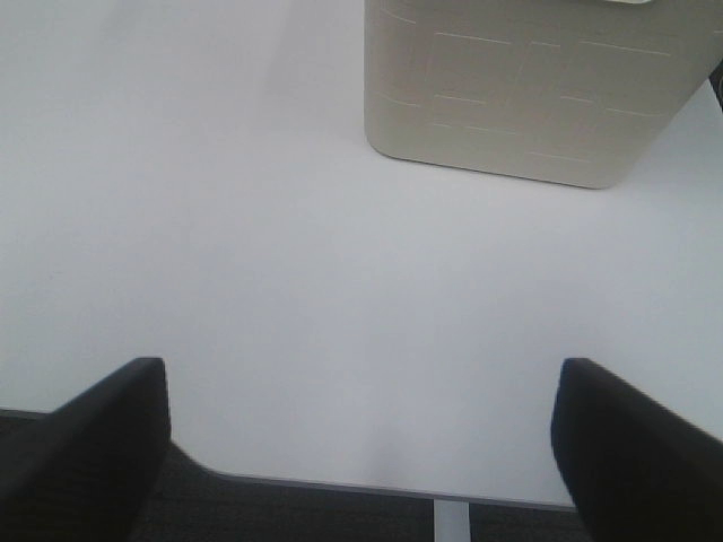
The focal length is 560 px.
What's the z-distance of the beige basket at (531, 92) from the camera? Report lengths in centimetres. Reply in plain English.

36.4 cm, roughly.

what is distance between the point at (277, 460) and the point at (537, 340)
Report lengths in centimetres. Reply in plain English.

Just about 18.8 cm.

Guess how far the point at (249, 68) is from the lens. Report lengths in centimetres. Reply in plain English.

About 51.2 cm from the camera.

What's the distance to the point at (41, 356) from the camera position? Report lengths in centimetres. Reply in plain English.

35.7 cm, roughly.

